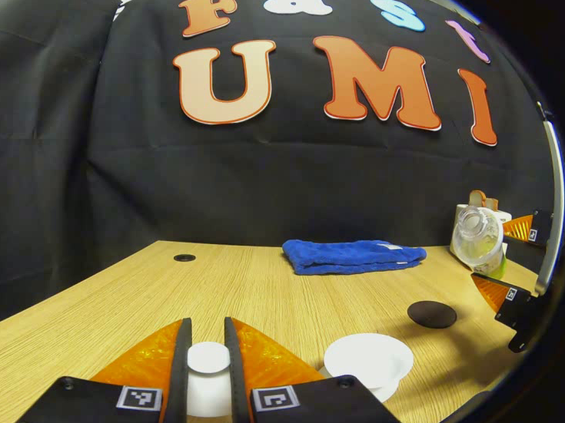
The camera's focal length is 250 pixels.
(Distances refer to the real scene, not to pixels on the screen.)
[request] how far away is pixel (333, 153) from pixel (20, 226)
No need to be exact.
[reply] 819 mm or so.
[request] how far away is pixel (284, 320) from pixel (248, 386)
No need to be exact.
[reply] 285 mm or so.
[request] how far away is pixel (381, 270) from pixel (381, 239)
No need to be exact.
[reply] 170 mm or so.
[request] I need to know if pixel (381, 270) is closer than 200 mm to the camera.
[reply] no
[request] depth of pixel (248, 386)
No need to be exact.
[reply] 74 mm, roughly.
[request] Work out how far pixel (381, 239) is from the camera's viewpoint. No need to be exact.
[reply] Somewhere near 696 mm.
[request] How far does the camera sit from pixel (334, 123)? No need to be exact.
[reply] 639 mm, roughly.
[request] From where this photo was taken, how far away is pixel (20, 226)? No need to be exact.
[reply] Depth: 304 mm.
